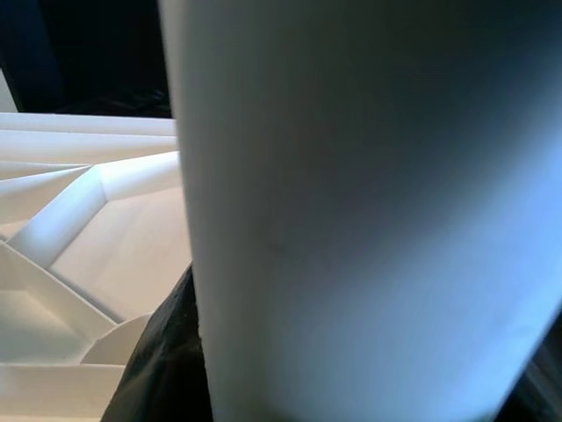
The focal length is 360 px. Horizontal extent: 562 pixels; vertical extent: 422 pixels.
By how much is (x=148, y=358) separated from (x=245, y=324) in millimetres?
20

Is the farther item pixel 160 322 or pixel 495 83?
pixel 160 322

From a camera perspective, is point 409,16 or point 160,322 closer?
point 409,16

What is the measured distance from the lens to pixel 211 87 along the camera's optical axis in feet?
0.14

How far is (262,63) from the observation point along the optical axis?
0.04 m

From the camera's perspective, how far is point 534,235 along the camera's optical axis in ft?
0.17

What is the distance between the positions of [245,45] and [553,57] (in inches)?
1.46

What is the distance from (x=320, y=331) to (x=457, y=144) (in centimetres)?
3.5

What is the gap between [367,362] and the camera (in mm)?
60

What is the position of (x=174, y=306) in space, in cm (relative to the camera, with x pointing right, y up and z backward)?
(-2.1, -2.0, -7.0)

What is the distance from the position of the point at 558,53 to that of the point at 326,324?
0.157 feet

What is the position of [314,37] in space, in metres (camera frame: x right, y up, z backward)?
(0.004, 0.020, -0.042)

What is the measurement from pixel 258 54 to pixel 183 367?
0.05 metres

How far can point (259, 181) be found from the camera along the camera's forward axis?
0.161 ft

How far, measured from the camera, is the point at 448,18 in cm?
4.0

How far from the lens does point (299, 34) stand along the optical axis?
0.04 metres

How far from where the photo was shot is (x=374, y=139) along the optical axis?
4.6 cm

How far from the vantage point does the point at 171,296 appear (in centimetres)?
7.3

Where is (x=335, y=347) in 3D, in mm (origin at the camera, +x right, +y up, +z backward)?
(9, -24, -59)
